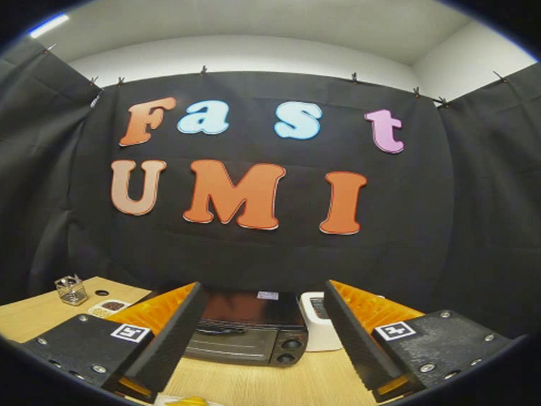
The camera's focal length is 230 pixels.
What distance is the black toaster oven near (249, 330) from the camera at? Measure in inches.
16.2 in.

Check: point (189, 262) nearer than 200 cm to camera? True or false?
True

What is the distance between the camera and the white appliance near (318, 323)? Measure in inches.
19.1 in from the camera.

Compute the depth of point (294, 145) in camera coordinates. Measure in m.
Somewhere near 1.007 m.

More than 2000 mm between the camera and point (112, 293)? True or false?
False

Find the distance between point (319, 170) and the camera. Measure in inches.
Roughly 39.3 in from the viewpoint.

